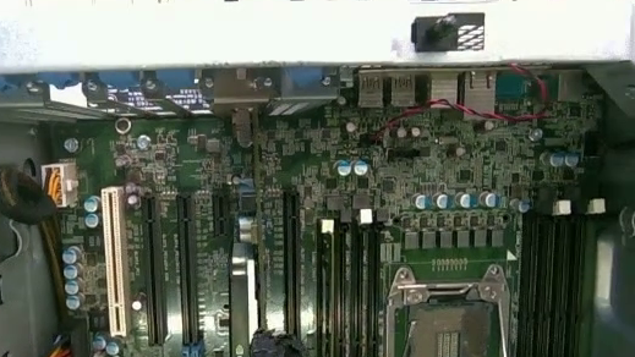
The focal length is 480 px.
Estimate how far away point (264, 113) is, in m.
0.277
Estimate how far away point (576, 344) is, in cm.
29.6
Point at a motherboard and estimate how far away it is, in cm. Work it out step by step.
Position in the image: (349, 224)
Edge pixels: (62, 237), (522, 244)
Apparent size = √((522 - 62)² + (244 - 237)²) = 460 px
Real size ≈ 27.5 cm
Depth = focal length × real size / apparent size = 480 × 27.5 / 460 = 28.7 cm
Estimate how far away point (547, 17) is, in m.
0.127
